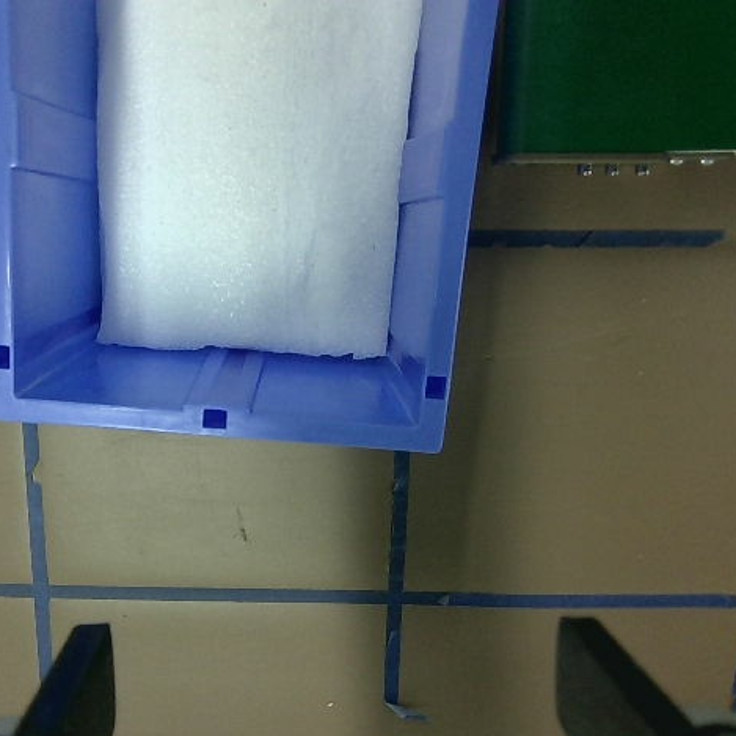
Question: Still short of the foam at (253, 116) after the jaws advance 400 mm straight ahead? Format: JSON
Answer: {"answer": false}

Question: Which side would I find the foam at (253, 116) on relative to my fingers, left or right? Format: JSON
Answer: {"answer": "left"}

